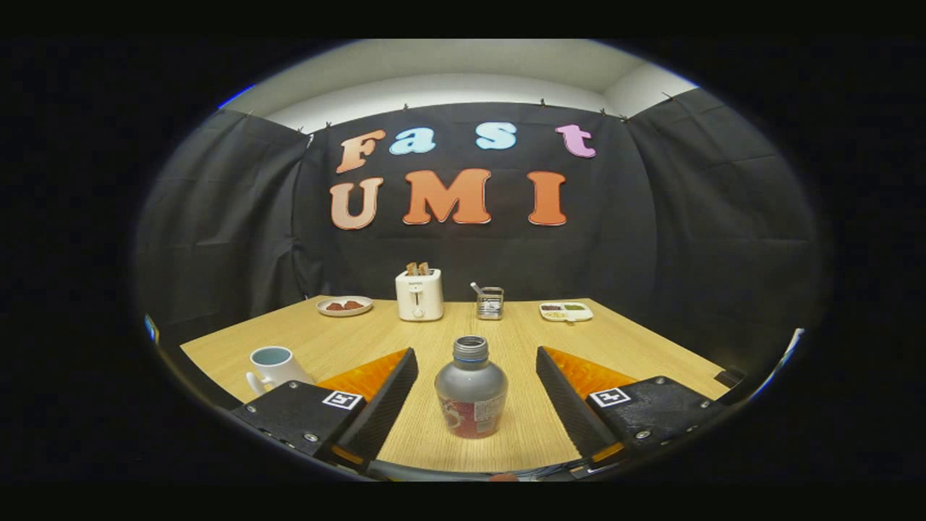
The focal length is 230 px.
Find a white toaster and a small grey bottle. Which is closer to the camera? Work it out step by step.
White toaster: at (419, 294), depth ≈ 72.0 cm
Small grey bottle: at (471, 391), depth ≈ 19.5 cm
Comparison: 19.5 < 72.0
Closer to the camera: small grey bottle
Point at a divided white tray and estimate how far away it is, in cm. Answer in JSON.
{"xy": [566, 312], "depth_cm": 75.5}
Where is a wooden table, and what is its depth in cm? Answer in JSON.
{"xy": [636, 340], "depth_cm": 49.7}
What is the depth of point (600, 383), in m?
0.087
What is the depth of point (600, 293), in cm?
96.4
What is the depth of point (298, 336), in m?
0.515
